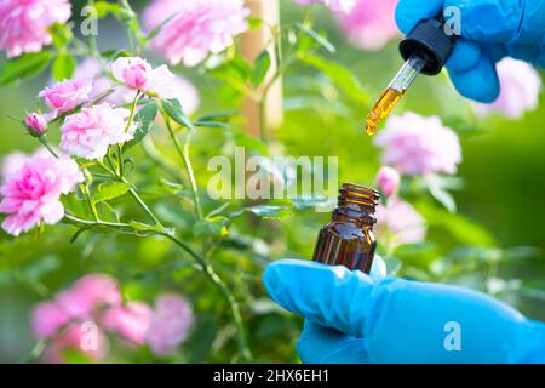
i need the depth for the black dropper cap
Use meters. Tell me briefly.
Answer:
0.451m from the camera.
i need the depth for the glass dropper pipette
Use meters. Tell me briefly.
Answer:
0.455m from the camera.
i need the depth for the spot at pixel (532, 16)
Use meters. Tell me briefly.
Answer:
0.482m from the camera.
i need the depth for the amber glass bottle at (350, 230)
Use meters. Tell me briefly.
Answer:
0.417m from the camera.
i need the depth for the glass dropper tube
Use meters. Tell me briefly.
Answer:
0.445m from the camera.
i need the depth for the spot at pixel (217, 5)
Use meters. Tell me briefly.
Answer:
0.484m from the camera.
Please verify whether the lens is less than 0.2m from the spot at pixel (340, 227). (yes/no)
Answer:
no
